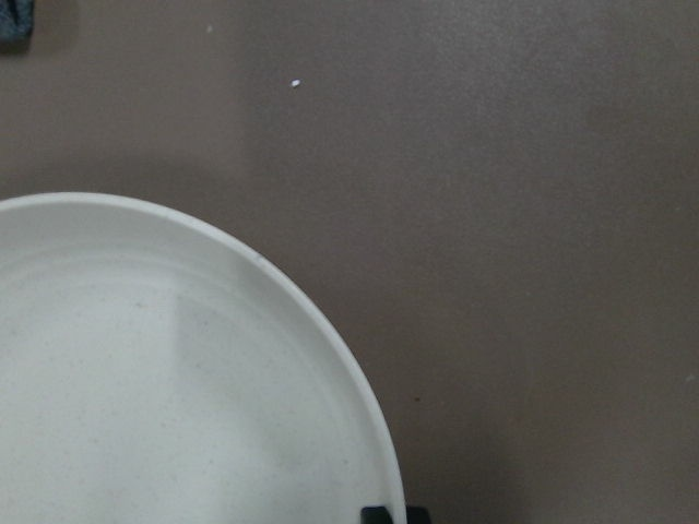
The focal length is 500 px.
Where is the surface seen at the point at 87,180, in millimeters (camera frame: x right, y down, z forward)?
(-90, -27, 173)

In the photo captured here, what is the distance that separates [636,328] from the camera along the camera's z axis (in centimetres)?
15.5

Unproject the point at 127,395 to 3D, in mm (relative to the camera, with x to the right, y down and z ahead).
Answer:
(-73, 45, 166)

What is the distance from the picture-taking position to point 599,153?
0.155 metres

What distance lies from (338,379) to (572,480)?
3.22 inches

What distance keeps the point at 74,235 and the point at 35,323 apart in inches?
1.47

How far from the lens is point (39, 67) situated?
17.4 cm

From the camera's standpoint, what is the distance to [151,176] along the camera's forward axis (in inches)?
6.72

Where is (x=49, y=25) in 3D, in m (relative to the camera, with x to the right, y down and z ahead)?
(-0.103, -0.081, 0.173)

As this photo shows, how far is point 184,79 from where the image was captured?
0.552 feet

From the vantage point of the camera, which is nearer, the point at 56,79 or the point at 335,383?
the point at 335,383

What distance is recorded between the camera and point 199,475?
16.3 centimetres

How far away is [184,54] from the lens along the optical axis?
6.61 inches

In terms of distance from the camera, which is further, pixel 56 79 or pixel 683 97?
pixel 56 79

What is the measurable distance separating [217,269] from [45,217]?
0.174 feet

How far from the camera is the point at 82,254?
0.520 feet

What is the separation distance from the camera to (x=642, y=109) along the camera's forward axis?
153 millimetres

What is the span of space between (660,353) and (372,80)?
0.123 m

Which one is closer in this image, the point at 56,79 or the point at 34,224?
the point at 34,224

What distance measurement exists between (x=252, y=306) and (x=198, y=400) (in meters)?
0.038

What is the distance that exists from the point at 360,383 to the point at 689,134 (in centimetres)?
12.4
